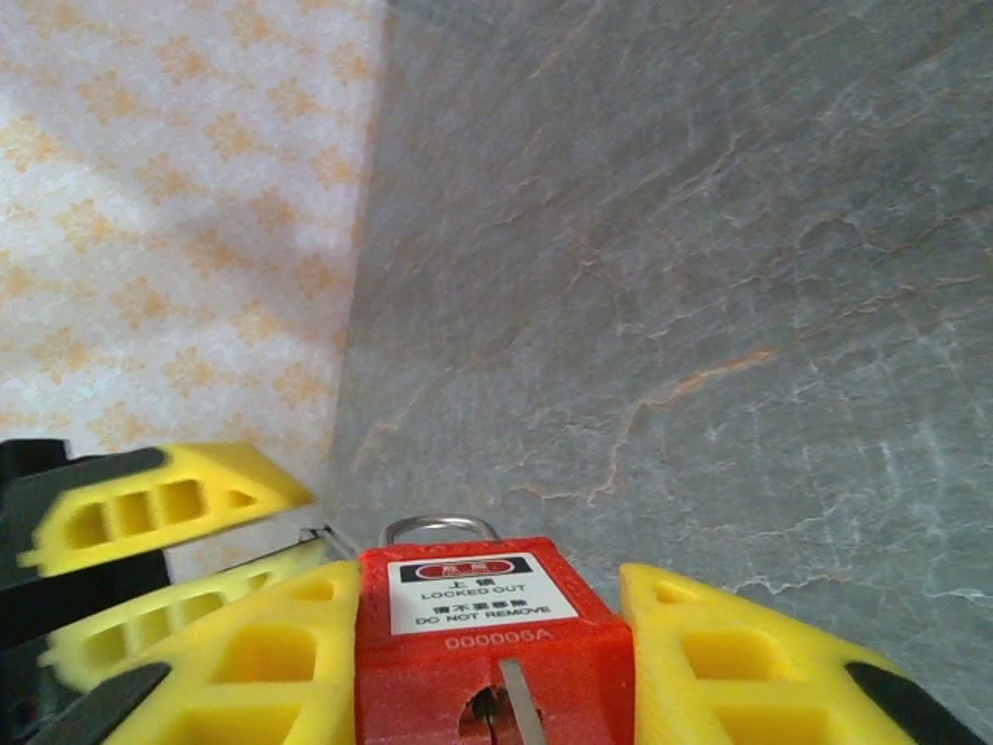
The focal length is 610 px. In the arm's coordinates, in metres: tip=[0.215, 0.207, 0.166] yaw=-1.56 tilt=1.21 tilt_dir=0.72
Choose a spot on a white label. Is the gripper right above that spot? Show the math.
White label: at (501, 589)
Spot straight below the gripper: (505, 595)
Error right in the picture ≈ 0.004 m
Error up in the picture ≈ 0.001 m
Picture right, in the arm's axes = (cos(yaw), sin(yaw)) = (cos(-1.56), sin(-1.56)) = (0.011, -1.000)
Picture up, in the arm's axes = (-sin(yaw), cos(yaw)) = (1.000, 0.011)
Move = error right × picture right + error up × picture up = 0.004 × (0.011, -1.000) + 0.001 × (1.000, 0.011) = (0.001, -0.004) m
Target = tip + move = (0.215, 0.207) + (0.001, -0.004) = (0.216, 0.203) m
Distance to move = √(0.001² + (-0.004)²) = 0.004 m
Lined up (within 0.02 m)? 0.004 < 0.02, so yes
